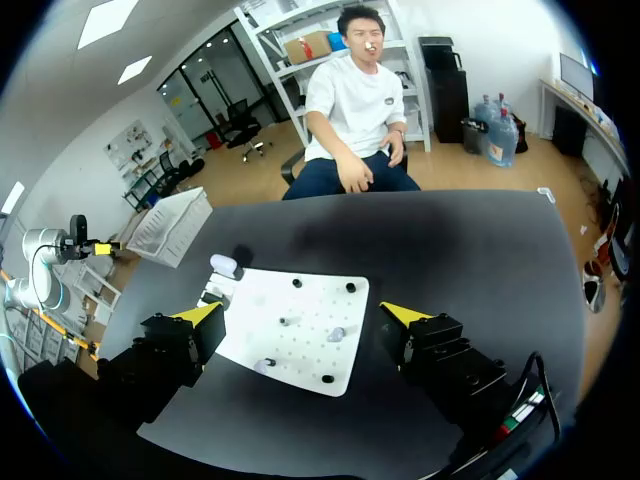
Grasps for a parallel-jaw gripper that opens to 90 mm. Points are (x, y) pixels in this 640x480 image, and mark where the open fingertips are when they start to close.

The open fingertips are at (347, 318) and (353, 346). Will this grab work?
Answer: No

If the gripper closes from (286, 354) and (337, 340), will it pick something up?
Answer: No

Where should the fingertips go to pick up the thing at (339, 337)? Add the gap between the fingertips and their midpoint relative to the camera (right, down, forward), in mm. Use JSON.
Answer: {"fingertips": [[334, 323], [337, 352]], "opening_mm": 38, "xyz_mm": [33, 126, 230]}

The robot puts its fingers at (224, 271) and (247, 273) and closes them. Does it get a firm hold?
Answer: No

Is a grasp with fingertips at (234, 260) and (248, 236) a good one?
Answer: No

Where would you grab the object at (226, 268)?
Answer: [[214, 285], [246, 256]]

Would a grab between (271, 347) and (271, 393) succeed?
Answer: No

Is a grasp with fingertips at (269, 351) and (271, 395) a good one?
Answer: No

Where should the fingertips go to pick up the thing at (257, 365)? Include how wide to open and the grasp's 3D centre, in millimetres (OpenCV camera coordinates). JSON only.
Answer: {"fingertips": [[252, 365], [292, 376]], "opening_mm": 61, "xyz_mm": [-47, 177, 226]}

